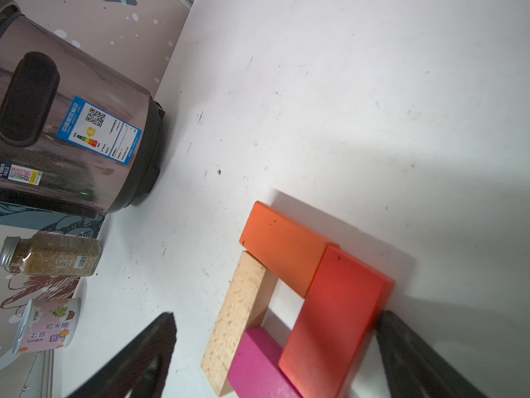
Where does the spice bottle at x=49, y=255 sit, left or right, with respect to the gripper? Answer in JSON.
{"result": "left"}
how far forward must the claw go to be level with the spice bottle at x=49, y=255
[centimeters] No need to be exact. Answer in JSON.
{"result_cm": 21}
